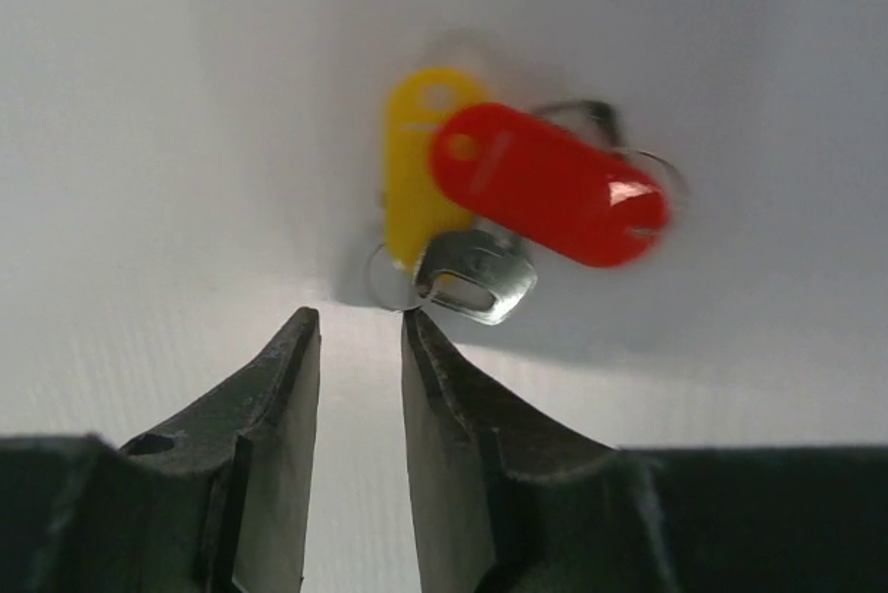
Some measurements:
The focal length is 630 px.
Horizontally, the yellow key tag at [439, 90] falls on this side of the gripper in the photo: right
Decreasing the gripper's distance from the red tag at [516, 170] requires a lateral move to the right.
